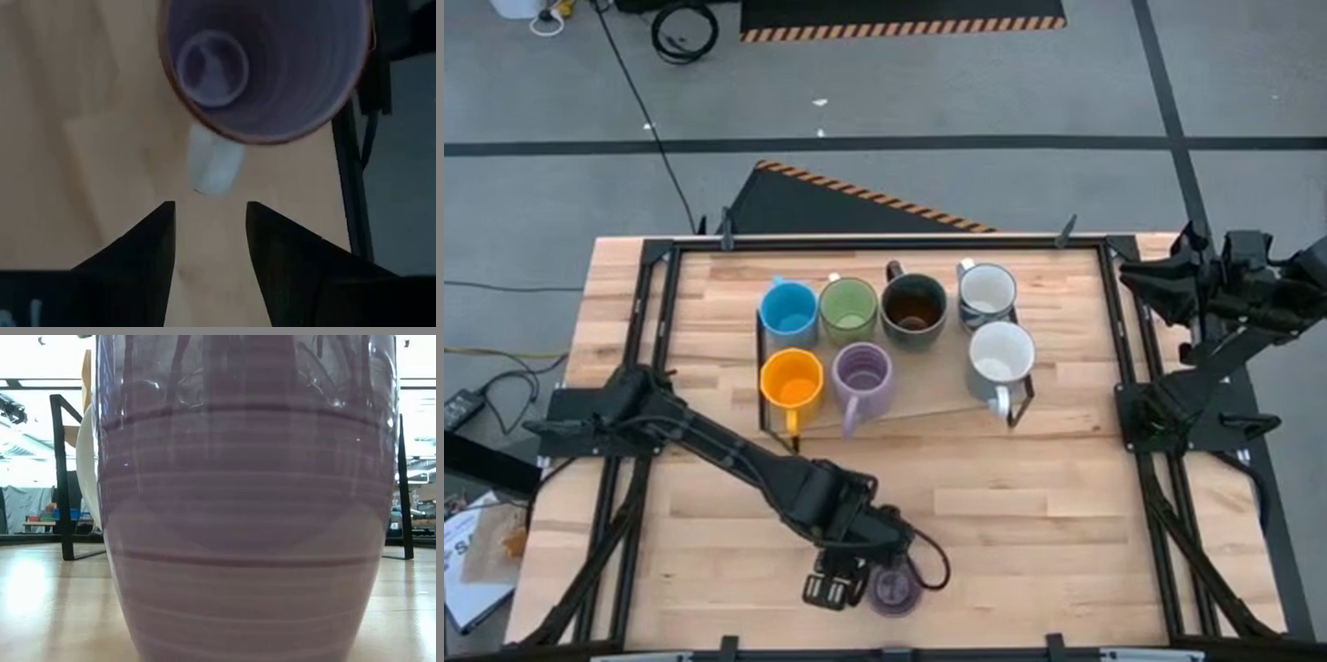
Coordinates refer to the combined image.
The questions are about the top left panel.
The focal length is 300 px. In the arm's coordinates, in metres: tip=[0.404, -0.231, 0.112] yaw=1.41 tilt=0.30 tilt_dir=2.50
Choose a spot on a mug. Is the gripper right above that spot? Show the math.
Mug: at (264, 63)
Where the gripper would land: (181, 178)
Gap right in the picture ~ 0.047 m
Gap up in the picture ~ 0.077 m
Picture right, in the arm's axes = (cos(yaw), sin(yaw)) = (cos(1.41), sin(1.41)) = (0.160, 0.987)
Picture up, in the arm's axes = (-sin(yaw), cos(yaw)) = (-0.987, 0.160)
Move = gap right * picture right + gap up * picture up = 0.047 * (0.160, 0.987) + 0.077 * (-0.987, 0.160) = (-0.068, 0.059) m
New position = tip + move = (0.404, -0.231) + (-0.068, 0.059) = (0.336, -0.172) m
Length of the move = sqrt((-0.068)**2 + 0.059**2) = 0.090 m
Lined up (within 0.02 m)? 0.090 >= 0.02, so no
